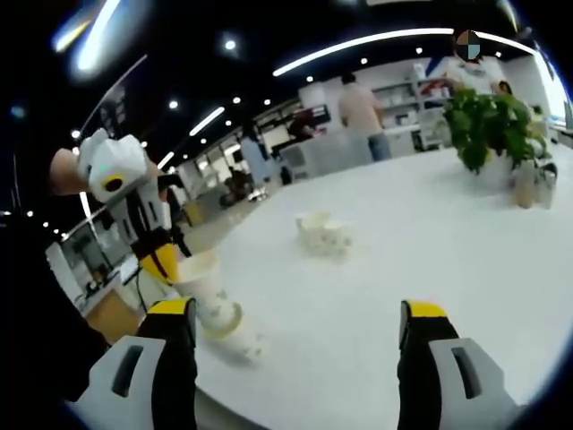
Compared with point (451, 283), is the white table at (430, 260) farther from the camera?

Yes

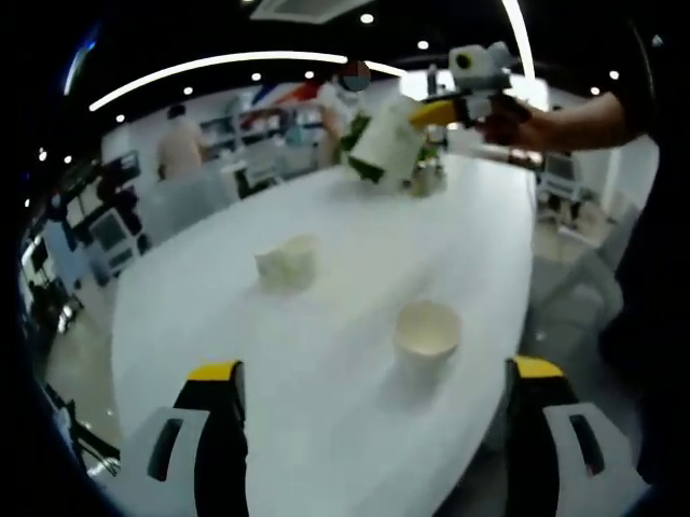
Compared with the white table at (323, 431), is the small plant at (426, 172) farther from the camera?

Yes

